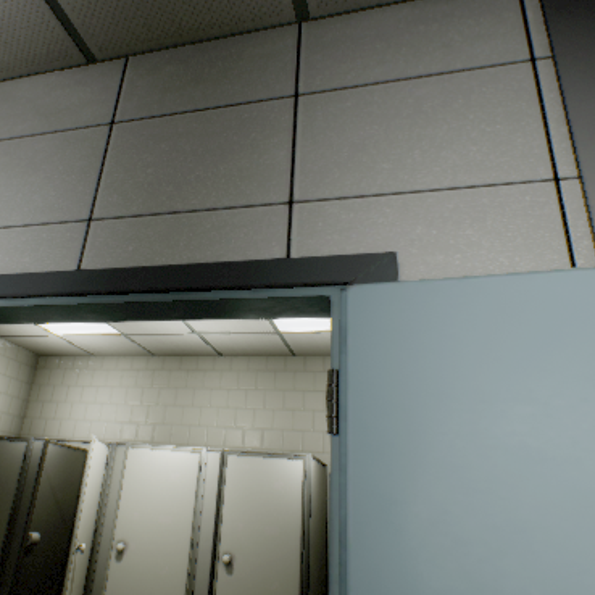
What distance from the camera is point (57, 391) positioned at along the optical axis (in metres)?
7.30

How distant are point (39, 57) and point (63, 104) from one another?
0.26m

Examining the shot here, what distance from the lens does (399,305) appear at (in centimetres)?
148

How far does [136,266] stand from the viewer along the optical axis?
180 cm

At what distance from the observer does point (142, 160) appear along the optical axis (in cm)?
202

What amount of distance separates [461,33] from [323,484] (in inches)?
197

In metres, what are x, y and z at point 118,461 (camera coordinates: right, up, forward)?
(-1.98, -1.79, 5.51)

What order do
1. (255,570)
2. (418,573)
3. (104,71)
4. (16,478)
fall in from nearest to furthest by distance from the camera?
1. (418,573)
2. (104,71)
3. (255,570)
4. (16,478)

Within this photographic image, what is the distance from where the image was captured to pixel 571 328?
53.2 inches

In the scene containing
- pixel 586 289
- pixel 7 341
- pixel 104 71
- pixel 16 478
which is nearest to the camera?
pixel 586 289

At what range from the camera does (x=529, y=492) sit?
1.25m

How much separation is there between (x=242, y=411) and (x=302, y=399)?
794 mm

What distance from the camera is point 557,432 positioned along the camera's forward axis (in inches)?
50.3

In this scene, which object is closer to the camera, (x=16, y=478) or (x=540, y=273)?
(x=540, y=273)

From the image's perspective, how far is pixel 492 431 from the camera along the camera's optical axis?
131 cm

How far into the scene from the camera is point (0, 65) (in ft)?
7.53

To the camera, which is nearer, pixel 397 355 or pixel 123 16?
pixel 397 355

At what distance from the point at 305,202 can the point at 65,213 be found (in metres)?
0.99

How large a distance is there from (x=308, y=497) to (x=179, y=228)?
3.88 m

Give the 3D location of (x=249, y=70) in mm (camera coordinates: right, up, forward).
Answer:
(-209, 948, 2096)

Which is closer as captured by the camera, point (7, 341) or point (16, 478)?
point (16, 478)

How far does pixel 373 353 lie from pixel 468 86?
1.05 m

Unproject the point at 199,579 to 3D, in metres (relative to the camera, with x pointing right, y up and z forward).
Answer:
(-0.96, -2.67, 4.94)
